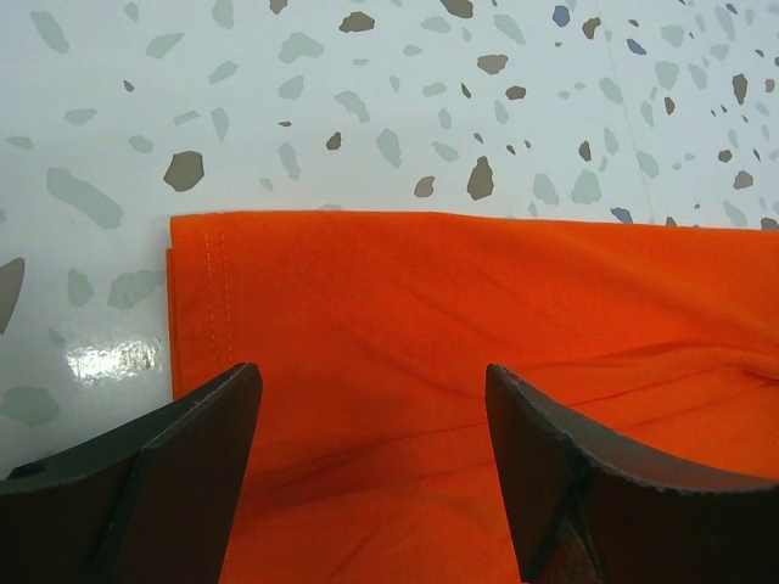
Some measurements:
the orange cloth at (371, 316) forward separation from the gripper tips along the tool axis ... 0.053 m.
